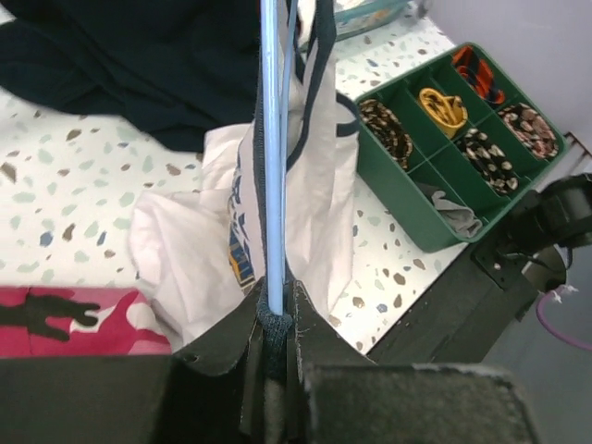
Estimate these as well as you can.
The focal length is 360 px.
**Estimate the camera's range to pixel x=548, y=415. (Unit: centimeters) Digits only.**
46.7

**how far away is pixel x=169, y=246 from the camera in this shot
(Unit: centimeters) Digits only.**
37.0

**i need the depth for pixel x=71, y=331
(Unit: centimeters) Digits only.**
32.0

**Estimate how far from the lens pixel x=459, y=187 is. (Unit: centimeters) Digits only.**
52.9

**Report the depth value at pixel x=134, y=202. (Unit: centimeters) Digits only.**
42.3

**Which of pixel x=135, y=261 or pixel x=520, y=354 is the shorter distance from the camera?**
pixel x=135, y=261

